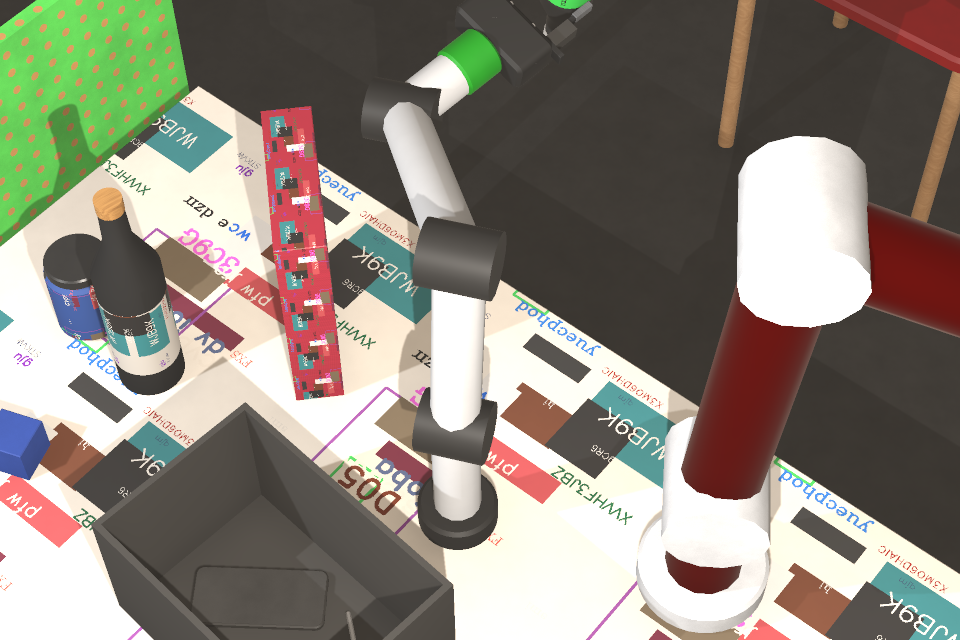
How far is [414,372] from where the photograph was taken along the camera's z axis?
6.916 ft

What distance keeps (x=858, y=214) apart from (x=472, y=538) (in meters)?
0.669

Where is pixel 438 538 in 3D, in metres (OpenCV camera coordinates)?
(-0.044, 0.232, 1.957)

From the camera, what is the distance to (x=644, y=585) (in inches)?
75.19

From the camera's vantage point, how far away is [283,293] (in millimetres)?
1924

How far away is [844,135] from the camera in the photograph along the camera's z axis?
3286mm

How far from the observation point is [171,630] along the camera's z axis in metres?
1.821

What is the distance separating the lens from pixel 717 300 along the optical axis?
3071mm

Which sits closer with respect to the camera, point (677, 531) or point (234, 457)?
point (677, 531)

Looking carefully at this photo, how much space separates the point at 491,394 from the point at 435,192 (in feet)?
1.364

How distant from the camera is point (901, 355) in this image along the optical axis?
300.2 centimetres

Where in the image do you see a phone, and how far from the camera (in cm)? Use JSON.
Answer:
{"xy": [260, 598], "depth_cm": 192.6}

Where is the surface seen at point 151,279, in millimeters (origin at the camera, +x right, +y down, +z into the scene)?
(-347, -43, 1949)

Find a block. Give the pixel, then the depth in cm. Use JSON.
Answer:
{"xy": [21, 444], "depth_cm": 199.5}

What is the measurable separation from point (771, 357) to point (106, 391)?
86.2cm

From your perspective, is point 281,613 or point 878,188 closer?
point 281,613

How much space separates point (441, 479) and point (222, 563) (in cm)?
26.1

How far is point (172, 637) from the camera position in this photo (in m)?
1.837

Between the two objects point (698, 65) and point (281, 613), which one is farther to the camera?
point (698, 65)
